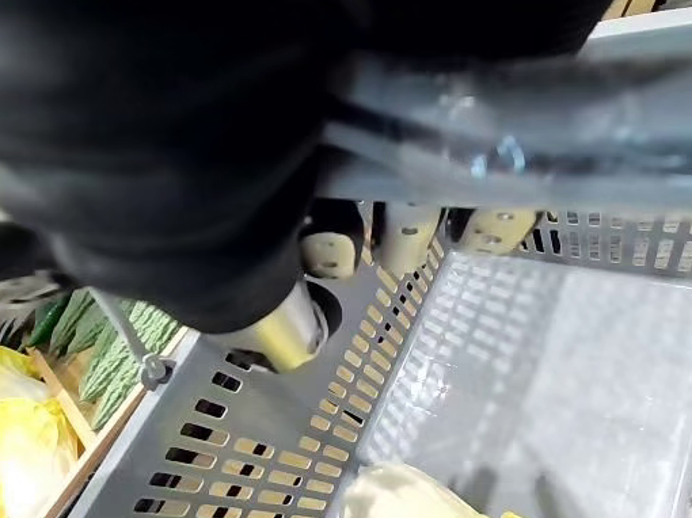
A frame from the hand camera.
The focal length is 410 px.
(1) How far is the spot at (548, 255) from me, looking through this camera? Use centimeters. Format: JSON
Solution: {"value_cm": 33.5}
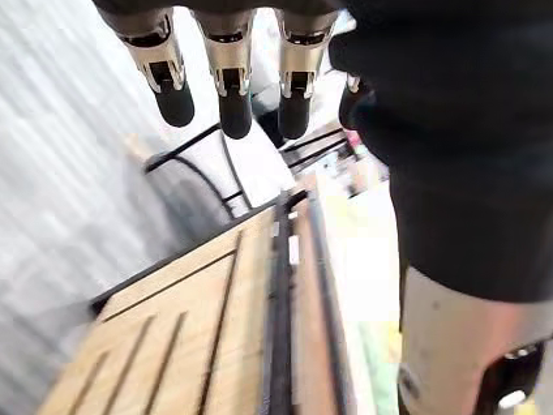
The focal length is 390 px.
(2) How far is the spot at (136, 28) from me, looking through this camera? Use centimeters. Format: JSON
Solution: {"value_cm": 10.4}
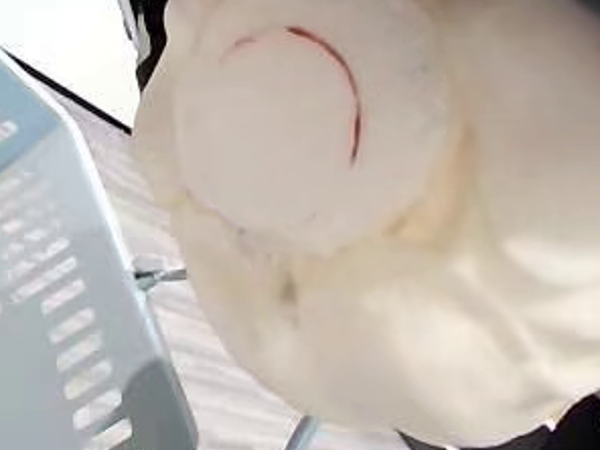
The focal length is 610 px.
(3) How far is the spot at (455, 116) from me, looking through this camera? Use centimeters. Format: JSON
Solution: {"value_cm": 7.0}
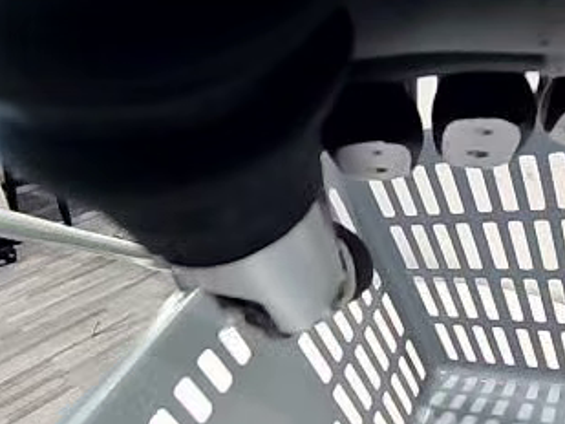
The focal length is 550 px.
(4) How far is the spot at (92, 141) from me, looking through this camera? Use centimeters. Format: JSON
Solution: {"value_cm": 6.6}
